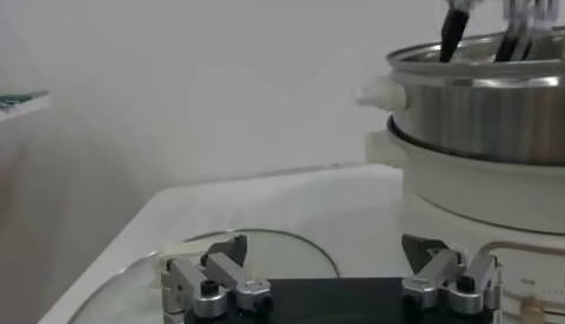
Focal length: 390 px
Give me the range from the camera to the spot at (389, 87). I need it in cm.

About 35.2 centimeters.

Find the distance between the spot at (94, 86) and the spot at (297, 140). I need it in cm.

Looks like 37.9 centimeters.

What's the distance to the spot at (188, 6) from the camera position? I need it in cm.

Approximately 65.1 centimeters.

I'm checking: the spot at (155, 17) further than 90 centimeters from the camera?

no

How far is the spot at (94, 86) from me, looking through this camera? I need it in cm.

Depth: 70.9 centimeters.

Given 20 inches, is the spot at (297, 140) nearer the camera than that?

no

